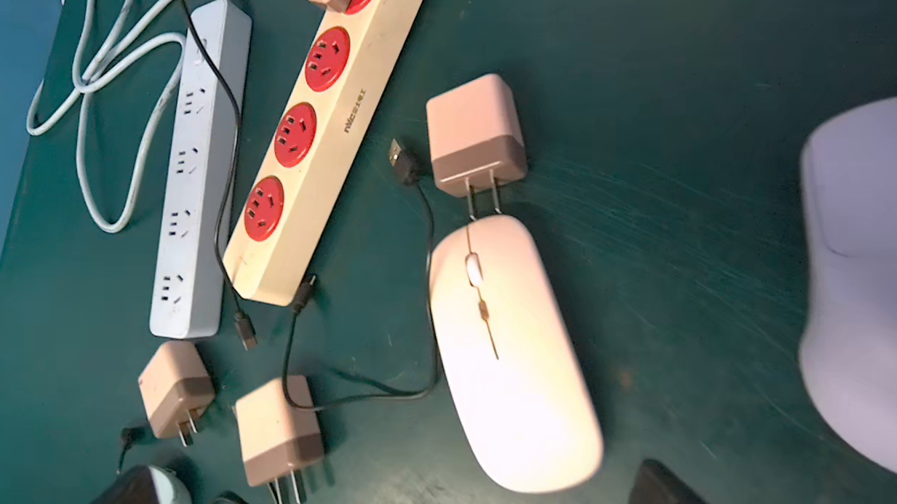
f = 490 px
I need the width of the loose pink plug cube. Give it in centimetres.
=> 4.3
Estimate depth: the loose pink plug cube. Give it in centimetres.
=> 23.0
